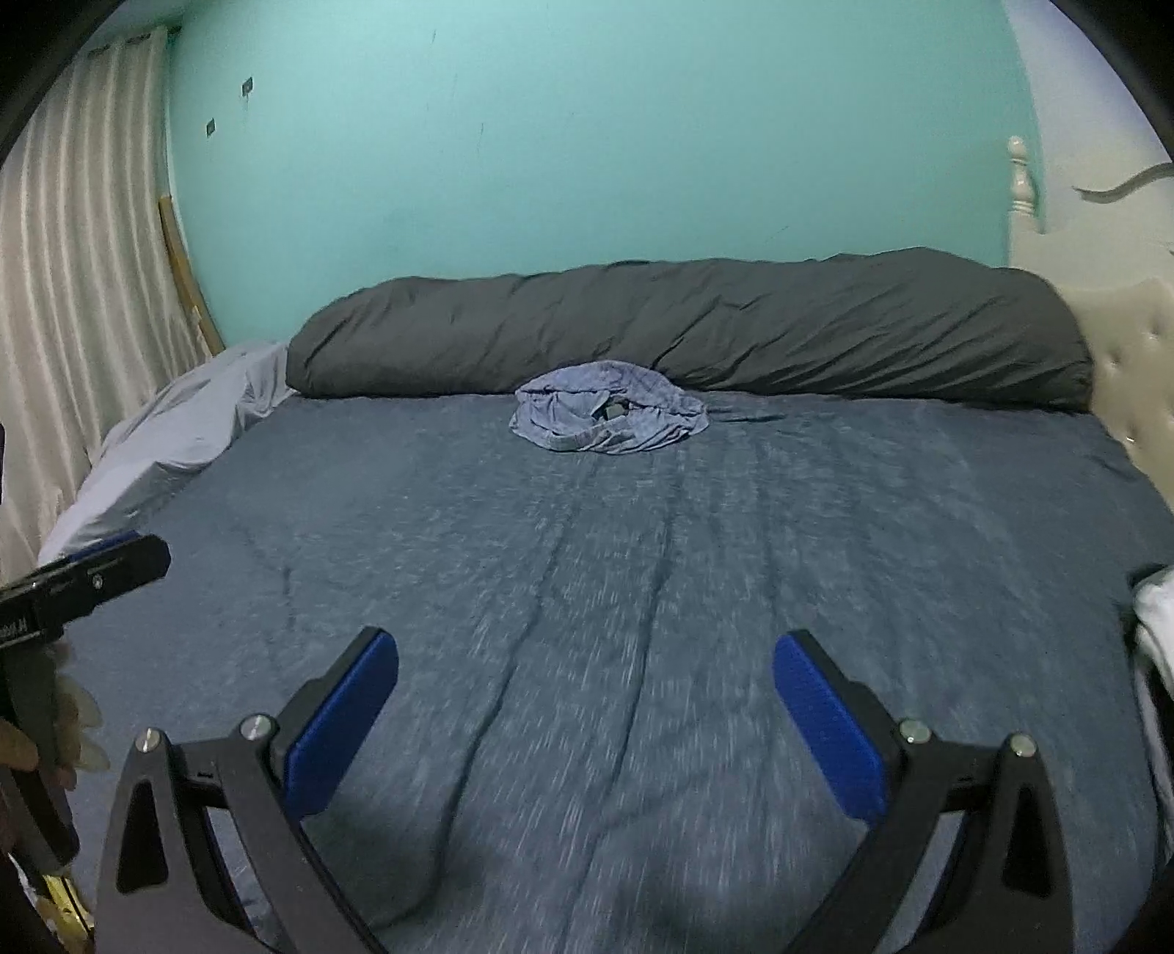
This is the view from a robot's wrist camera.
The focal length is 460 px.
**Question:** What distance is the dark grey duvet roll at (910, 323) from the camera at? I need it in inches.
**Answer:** Its depth is about 21.1 in.

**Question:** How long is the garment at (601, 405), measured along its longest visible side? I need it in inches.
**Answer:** Around 11.1 in, longest side.

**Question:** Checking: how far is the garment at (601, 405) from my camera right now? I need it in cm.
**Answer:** 64.9 cm.

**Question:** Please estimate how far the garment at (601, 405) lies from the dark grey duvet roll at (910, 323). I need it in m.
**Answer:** ~0.520 m

